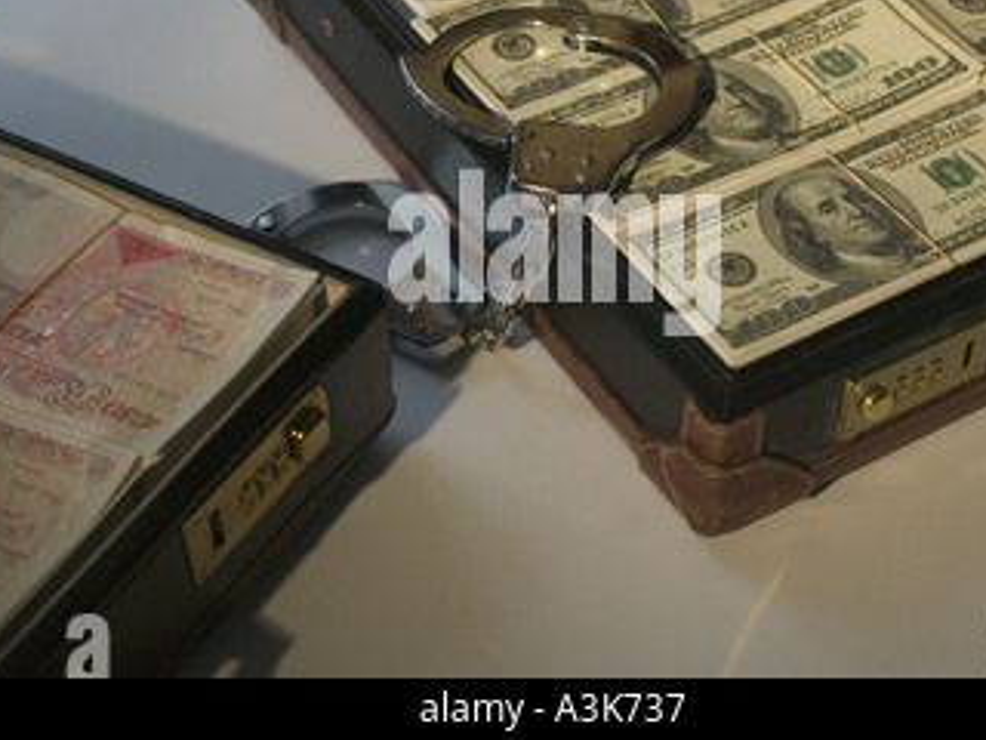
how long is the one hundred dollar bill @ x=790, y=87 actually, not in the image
approximately 5.9 inches
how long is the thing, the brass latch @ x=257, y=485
approximately 2.6 inches
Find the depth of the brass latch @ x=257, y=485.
approximately 35.2 inches
